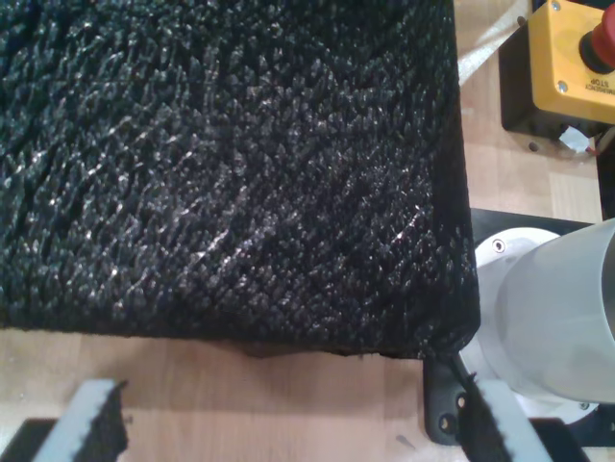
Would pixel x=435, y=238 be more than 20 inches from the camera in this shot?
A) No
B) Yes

A

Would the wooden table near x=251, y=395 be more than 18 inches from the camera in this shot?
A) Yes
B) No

B

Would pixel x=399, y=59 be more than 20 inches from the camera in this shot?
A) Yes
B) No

B

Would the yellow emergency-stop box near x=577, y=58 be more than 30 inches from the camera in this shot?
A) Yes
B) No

B

